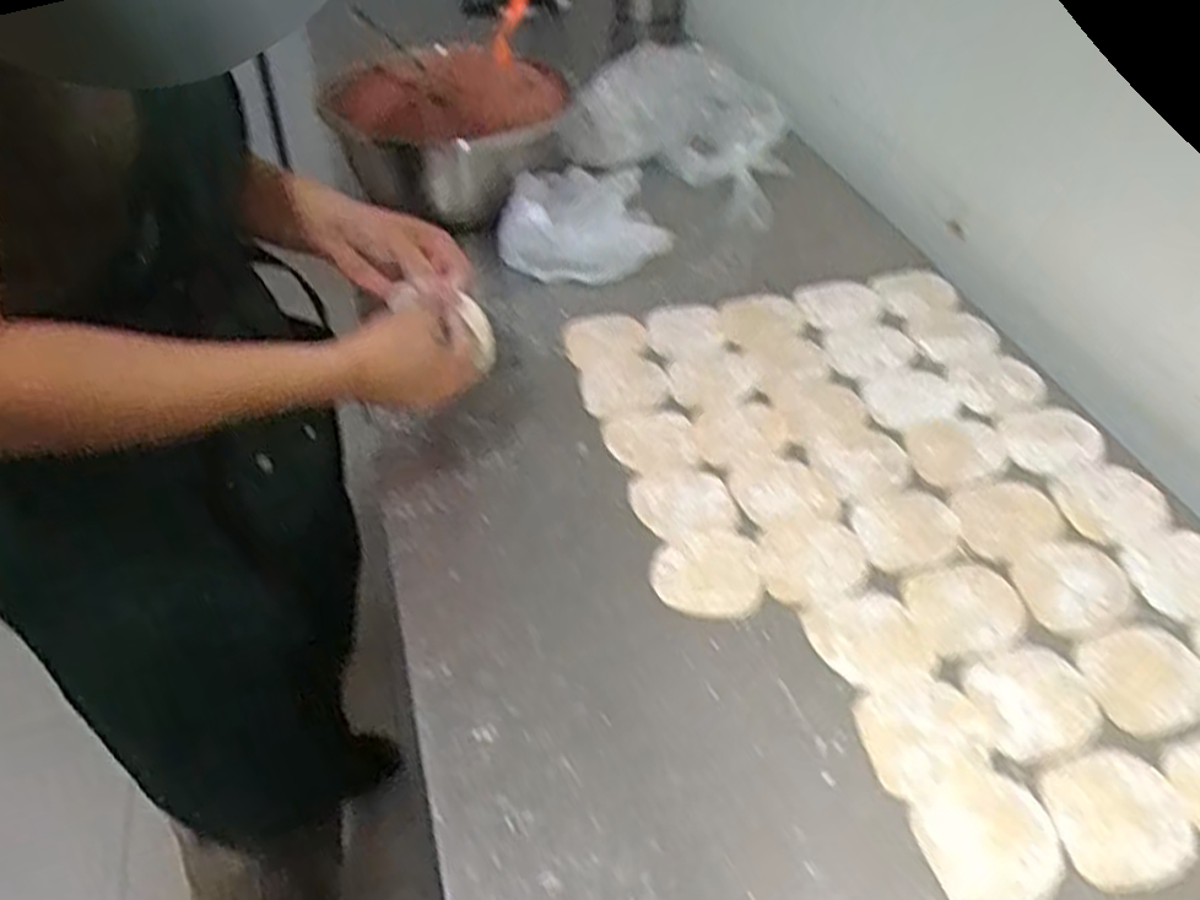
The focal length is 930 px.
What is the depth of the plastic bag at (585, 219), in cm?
94.5
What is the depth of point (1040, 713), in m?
0.599
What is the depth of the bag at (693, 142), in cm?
109.0
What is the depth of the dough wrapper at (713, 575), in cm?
67.0
